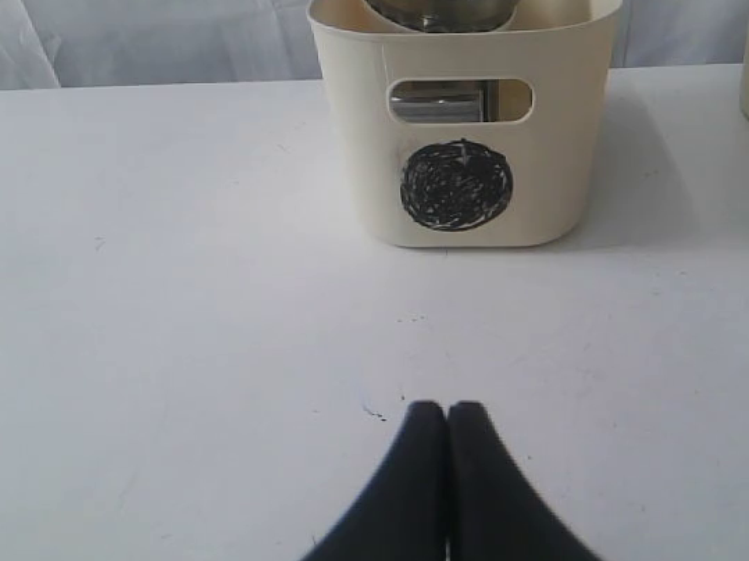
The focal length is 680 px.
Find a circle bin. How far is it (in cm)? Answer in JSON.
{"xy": [499, 182], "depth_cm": 40.5}
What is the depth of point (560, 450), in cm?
30.8
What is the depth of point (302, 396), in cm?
34.1
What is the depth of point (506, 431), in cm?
31.8
